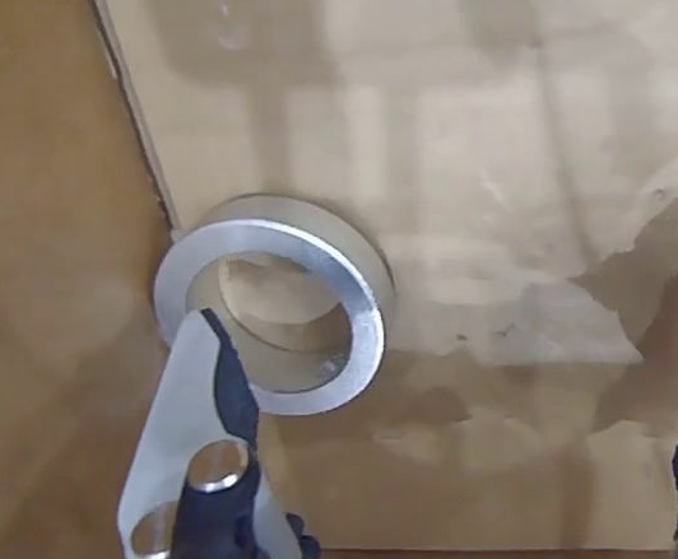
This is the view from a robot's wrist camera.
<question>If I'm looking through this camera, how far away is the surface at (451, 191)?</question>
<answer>roughly 12.6 centimeters</answer>
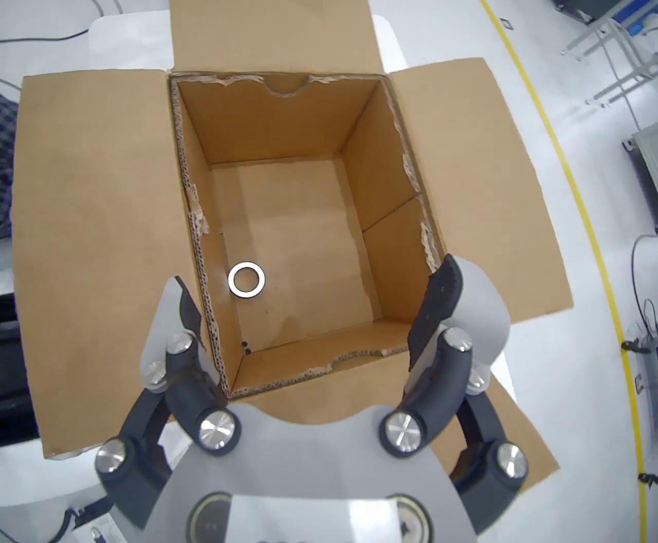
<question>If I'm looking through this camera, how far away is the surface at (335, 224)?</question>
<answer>roughly 40.0 centimeters</answer>
